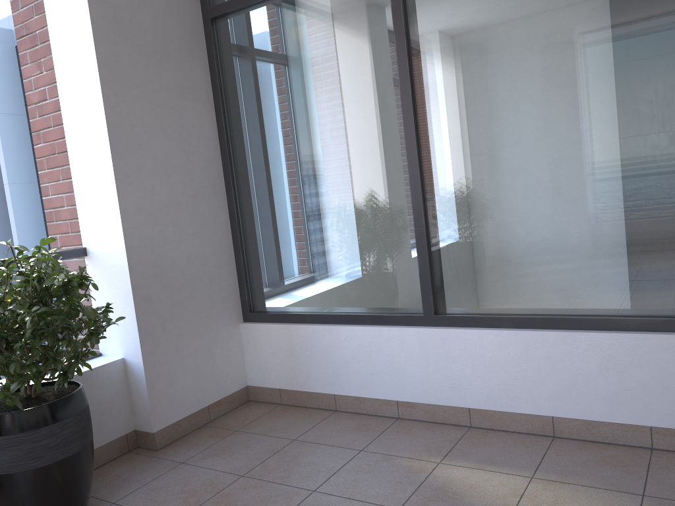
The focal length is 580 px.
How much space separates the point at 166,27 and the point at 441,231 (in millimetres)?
1904

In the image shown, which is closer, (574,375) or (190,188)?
(574,375)

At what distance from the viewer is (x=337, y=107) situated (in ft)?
10.3

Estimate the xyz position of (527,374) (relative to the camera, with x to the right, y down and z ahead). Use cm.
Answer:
(88, 57, 272)

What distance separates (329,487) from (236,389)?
1283 mm

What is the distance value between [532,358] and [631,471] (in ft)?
1.96

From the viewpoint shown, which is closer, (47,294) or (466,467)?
(47,294)

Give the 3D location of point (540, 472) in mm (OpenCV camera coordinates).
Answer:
(832, 900, 2392)

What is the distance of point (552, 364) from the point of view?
2.65m

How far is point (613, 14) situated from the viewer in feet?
7.81

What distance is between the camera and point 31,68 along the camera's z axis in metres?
3.17

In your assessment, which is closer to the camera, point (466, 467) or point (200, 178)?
point (466, 467)

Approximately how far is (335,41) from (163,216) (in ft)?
4.31

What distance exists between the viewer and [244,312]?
367 centimetres

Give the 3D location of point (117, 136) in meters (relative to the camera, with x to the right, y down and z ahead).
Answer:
(-1.11, -0.59, 2.96)

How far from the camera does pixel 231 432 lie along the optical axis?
3210 mm

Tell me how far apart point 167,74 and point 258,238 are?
41.7 inches

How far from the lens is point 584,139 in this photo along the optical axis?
251 cm

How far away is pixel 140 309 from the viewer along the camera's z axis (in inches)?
119

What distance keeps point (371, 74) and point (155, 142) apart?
3.98 feet

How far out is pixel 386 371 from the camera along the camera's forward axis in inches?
123

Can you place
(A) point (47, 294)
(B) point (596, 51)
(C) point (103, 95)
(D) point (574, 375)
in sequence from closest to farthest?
(A) point (47, 294)
(B) point (596, 51)
(D) point (574, 375)
(C) point (103, 95)

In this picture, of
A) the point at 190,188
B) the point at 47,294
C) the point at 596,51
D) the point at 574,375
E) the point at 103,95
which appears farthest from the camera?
the point at 190,188
